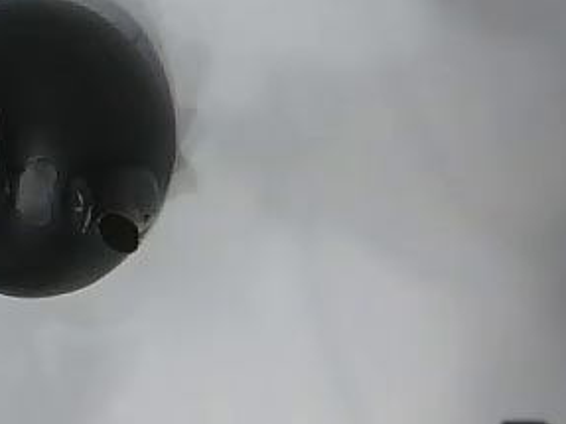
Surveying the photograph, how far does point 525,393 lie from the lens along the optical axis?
32.5 cm

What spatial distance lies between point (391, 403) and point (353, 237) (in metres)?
0.061

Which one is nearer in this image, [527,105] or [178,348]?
[527,105]

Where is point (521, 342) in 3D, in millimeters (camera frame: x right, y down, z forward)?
(77, 42, 327)

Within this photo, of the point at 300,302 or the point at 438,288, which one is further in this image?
the point at 300,302

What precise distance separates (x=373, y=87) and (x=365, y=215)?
4.7 cm

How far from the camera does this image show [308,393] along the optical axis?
377 mm

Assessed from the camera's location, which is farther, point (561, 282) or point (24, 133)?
point (24, 133)

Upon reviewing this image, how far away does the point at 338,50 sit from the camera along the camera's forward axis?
376 mm

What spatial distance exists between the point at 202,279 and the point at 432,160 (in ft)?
0.380

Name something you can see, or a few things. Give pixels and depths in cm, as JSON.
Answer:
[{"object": "whole kettle", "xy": [42, 148], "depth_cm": 38.1}]

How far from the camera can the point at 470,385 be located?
33.7 cm

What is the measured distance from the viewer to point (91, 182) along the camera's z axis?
384 mm

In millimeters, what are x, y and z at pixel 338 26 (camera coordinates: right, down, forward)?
(20, -70, 377)

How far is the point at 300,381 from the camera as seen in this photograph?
0.379m

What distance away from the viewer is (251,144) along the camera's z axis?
400 millimetres

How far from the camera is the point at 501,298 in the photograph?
33.1 centimetres

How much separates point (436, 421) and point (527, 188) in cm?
8.5
